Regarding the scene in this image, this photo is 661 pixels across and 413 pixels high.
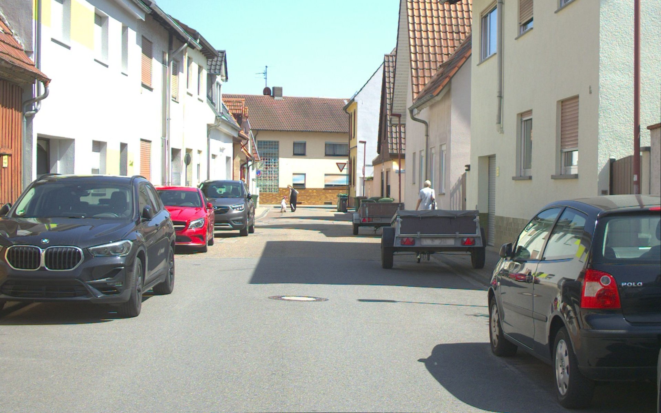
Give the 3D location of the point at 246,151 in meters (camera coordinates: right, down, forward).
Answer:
(-4.18, -2.58, 60.34)

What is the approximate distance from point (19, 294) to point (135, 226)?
163 cm

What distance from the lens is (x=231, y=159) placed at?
173ft

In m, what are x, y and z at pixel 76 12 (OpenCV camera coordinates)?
(-5.10, -3.83, 23.96)

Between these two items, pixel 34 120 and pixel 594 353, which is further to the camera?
pixel 34 120

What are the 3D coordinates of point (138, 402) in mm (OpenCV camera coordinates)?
(-1322, 1385, 8195)

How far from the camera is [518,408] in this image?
835 cm

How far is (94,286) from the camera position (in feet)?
41.1

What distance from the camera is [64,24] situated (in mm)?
23160

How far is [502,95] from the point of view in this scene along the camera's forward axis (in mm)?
26765

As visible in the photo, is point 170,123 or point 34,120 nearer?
point 34,120

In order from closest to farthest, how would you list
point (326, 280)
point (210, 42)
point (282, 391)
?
point (282, 391) < point (326, 280) < point (210, 42)

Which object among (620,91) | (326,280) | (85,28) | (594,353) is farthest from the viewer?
(85,28)

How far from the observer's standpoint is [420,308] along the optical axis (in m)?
14.7

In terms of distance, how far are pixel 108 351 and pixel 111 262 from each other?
1946 millimetres

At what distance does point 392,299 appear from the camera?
15599mm

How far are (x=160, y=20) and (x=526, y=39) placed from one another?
1379 cm

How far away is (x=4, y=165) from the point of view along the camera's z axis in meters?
19.0

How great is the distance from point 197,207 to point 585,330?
61.0ft

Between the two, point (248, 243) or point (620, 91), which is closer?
point (620, 91)

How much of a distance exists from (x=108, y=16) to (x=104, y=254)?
15.6 metres

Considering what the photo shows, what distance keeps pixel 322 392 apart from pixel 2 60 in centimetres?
1047

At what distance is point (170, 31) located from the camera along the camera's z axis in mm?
35839
